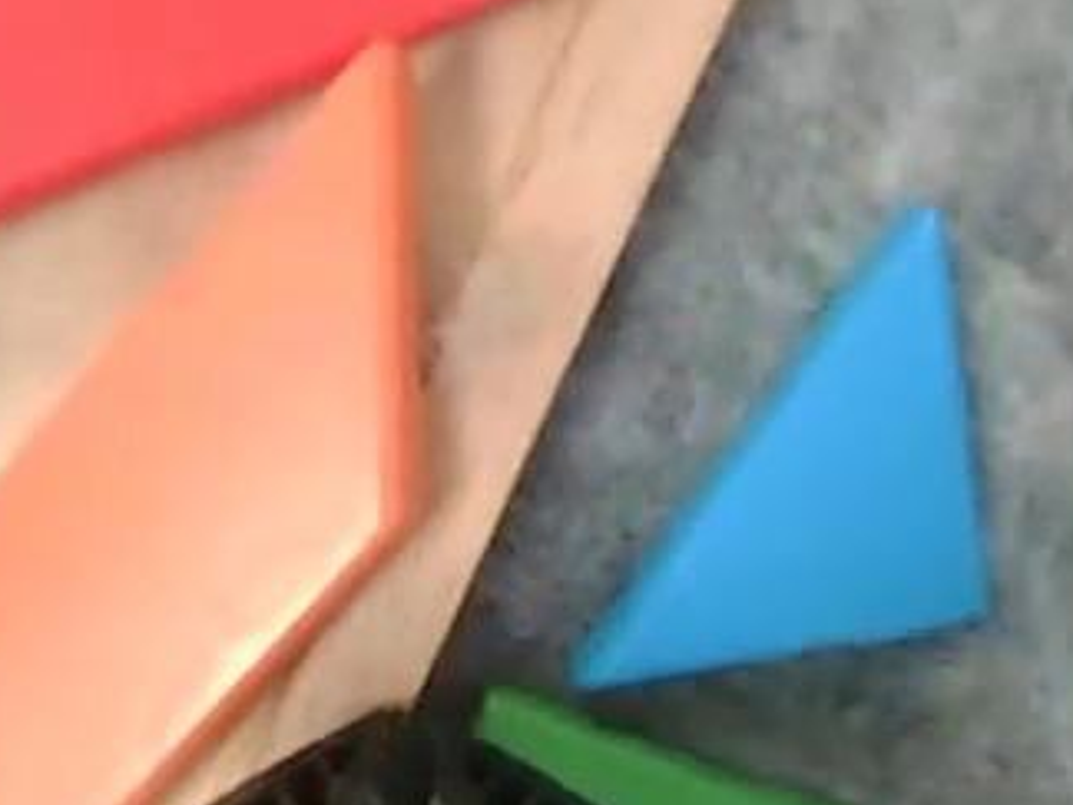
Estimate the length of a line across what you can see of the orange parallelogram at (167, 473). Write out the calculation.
True span ≈ 3.0 cm
Endpoints: (70, 387), (330, 618)
Span in pixels = sqrt((330 - 70)^2 + (618 - 387)^2) = 348 px
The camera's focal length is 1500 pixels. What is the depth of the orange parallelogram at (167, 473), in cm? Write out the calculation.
Depth = focal length * true span / span in pixels = 1500 * 3.0 / 348 = 12.9 cm
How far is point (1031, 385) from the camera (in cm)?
13.1
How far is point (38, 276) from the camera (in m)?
0.12
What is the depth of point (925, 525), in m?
0.12
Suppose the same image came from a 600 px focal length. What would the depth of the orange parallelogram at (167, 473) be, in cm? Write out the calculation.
Depth = focal length * true span / span in pixels = 600 * 3.0 / 348 = 5.2 cm
